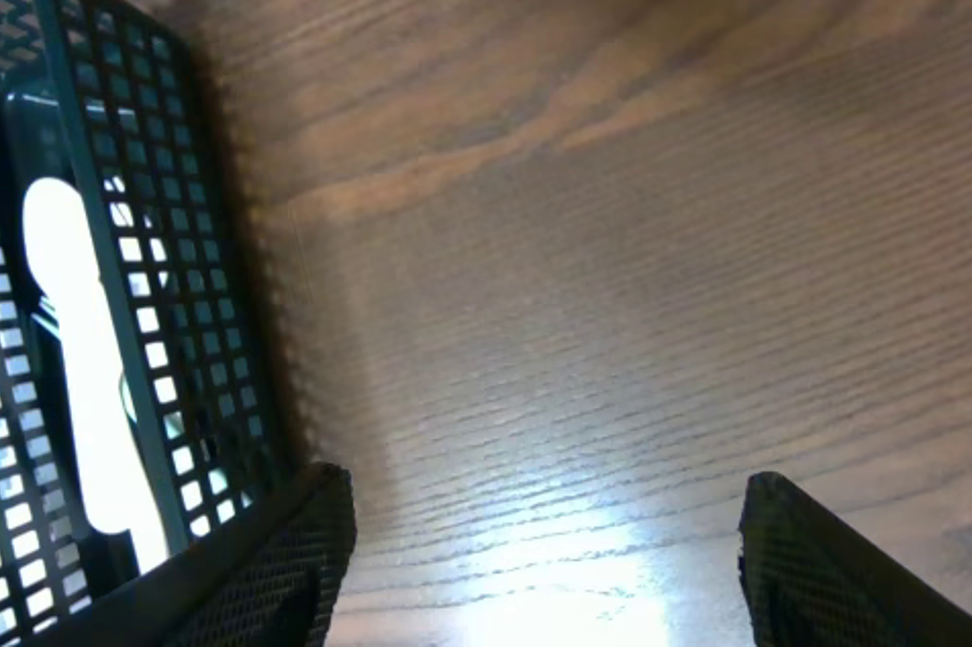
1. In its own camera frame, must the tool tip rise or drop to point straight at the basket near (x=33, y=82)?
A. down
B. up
B.
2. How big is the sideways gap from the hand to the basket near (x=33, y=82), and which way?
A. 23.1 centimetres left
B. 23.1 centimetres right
A.
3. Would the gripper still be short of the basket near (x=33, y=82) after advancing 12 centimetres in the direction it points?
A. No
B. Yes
B.
